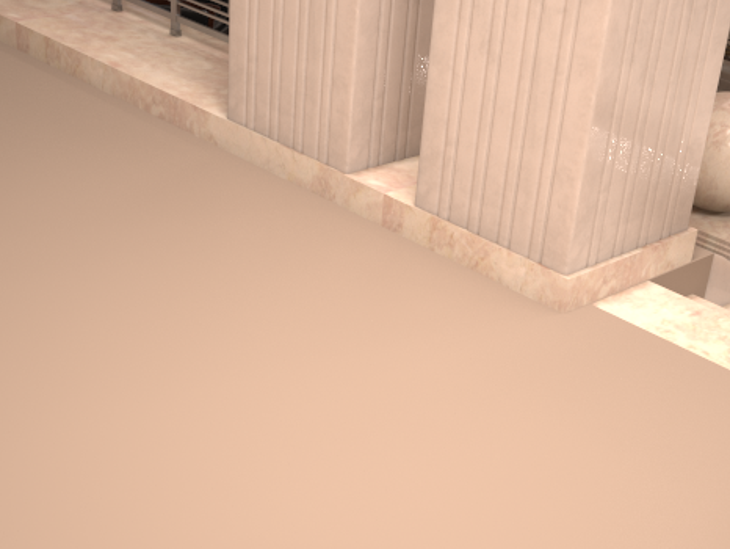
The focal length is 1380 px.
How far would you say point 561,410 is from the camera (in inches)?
156

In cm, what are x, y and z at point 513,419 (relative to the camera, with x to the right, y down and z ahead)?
(42, 41, 389)

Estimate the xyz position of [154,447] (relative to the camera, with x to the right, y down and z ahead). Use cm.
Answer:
(-55, 45, 362)

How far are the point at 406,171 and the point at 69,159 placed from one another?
1.30m

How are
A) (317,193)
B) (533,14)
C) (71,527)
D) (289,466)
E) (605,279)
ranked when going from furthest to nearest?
(317,193) → (605,279) → (533,14) → (289,466) → (71,527)

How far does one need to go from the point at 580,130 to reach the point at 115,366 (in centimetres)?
159

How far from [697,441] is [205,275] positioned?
1707 millimetres

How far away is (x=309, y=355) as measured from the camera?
13.6ft

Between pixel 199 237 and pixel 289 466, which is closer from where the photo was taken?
pixel 289 466

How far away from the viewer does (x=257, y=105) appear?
5464mm

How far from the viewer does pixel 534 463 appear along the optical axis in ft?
12.1

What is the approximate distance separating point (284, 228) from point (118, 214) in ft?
1.92

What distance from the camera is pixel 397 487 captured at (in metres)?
3.53

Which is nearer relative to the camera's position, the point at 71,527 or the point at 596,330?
the point at 71,527

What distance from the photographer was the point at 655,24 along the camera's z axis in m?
4.36

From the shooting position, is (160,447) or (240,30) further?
(240,30)

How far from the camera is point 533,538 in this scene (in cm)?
337

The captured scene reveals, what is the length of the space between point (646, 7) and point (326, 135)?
1.39 meters

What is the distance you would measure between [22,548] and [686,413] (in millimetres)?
1935

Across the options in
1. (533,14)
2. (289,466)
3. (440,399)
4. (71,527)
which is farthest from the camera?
(533,14)

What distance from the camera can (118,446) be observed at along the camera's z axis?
3616 mm

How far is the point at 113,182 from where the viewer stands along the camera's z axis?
526 centimetres

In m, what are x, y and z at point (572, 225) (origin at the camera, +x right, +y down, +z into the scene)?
(0.66, -0.16, 4.44)
